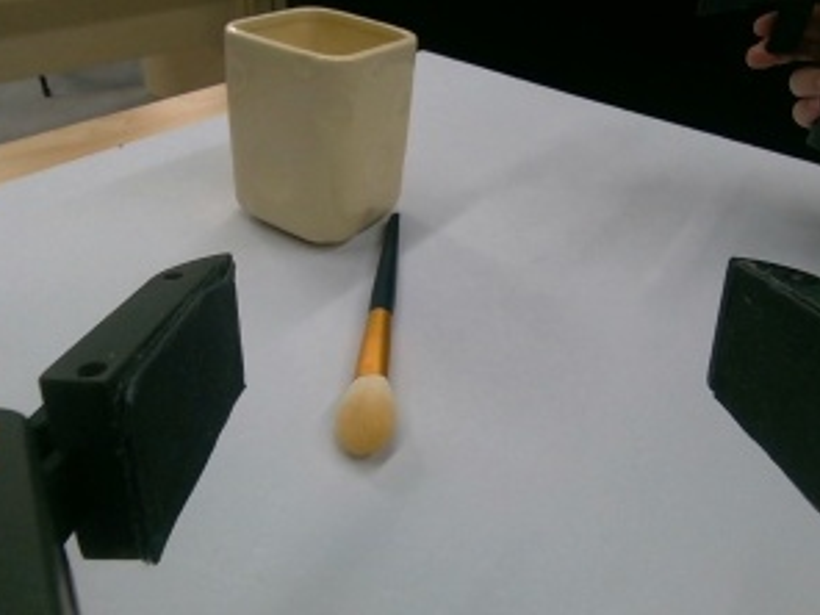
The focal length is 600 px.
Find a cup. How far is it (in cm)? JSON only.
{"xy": [319, 62], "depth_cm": 28.5}
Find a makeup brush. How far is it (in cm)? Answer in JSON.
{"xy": [364, 425], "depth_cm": 23.3}
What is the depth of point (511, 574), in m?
0.21
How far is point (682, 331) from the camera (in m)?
0.33
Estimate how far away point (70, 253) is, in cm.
32.5
